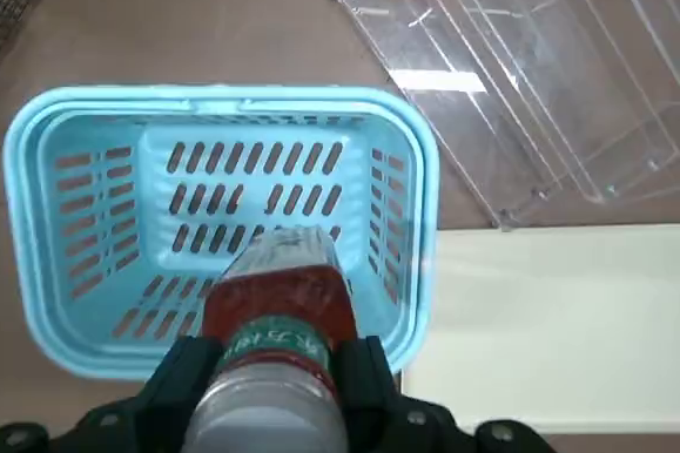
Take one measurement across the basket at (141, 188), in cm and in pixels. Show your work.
True size ~ 32.0 cm
Edges: (13, 234), (434, 228)
Size in pixels = sqrt((434 - 13)**2 + (234 - 228)**2) = 421 px
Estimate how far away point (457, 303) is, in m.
0.54
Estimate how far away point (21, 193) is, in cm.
34.0
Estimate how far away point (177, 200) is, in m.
0.52
